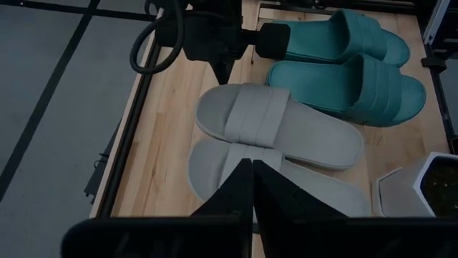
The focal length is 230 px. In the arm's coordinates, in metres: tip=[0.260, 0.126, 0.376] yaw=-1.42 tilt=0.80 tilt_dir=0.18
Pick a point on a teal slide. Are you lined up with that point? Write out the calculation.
Teal slide: at (360, 90)
Going straight down, the gripper lands at: (242, 225)
Error right in the image ≈ 0.183 m
Error up in the image ≈ 0.180 m
Image right, in the arm's axes = (cos(yaw), sin(yaw)) = (cos(-1.42), sin(-1.42)) = (0.150, -0.989)
Image up, in the arm's axes = (-sin(yaw), cos(yaw)) = (0.989, 0.150)
Move = error right × image right + error up × image up = 0.183 × (0.150, -0.989) + 0.180 × (0.989, 0.150) = (0.205, -0.154) m
Target = tip + move = (0.260, 0.126) + (0.205, -0.154) = (0.465, -0.028) m
Distance to move = √(0.205² + (-0.154)²) = 0.256 m
Lined up (within 0.02 m)? 0.256 ≥ 0.02, so no
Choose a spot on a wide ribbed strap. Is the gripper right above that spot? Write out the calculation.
Wide ribbed strap: at (253, 122)
Going straight down, the gripper lands at: (242, 225)
Error right in the image ≈ 0.015 m
Error up in the image ≈ 0.119 m
Image right, in the arm's axes = (cos(yaw), sin(yaw)) = (cos(-1.42), sin(-1.42)) = (0.150, -0.989)
Image up, in the arm's axes = (-sin(yaw), cos(yaw)) = (0.989, 0.150)
Move = error right × image right + error up × image up = 0.015 × (0.150, -0.989) + 0.119 × (0.989, 0.150) = (0.120, 0.003) m
Target = tip + move = (0.260, 0.126) + (0.120, 0.003) = (0.380, 0.129) m
Distance to move = √(0.120² + 0.003²) = 0.120 m
Lined up (within 0.02 m)? 0.120 ≥ 0.02, so no
